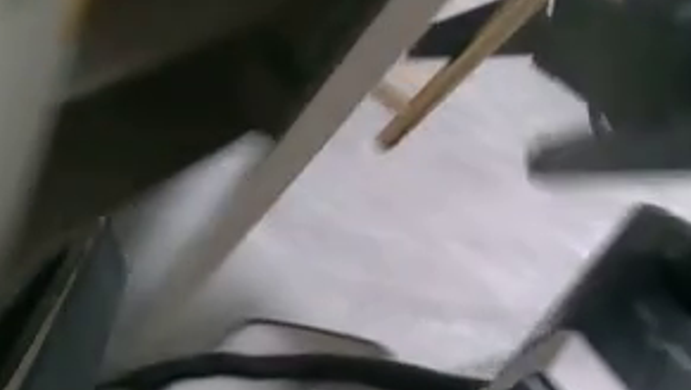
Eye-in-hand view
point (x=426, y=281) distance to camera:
103 centimeters.
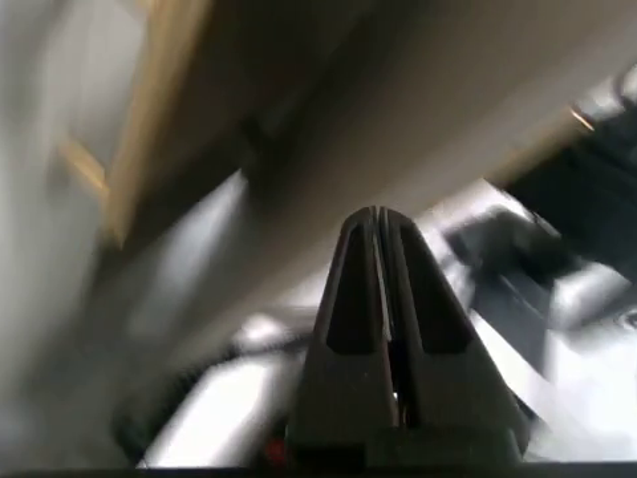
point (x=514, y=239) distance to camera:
59 centimeters.
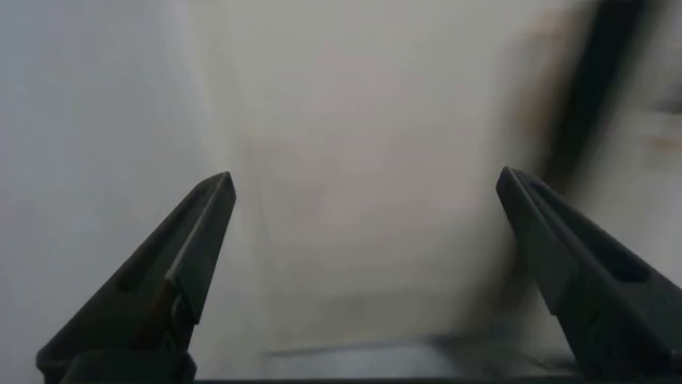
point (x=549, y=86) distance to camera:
38 centimeters.
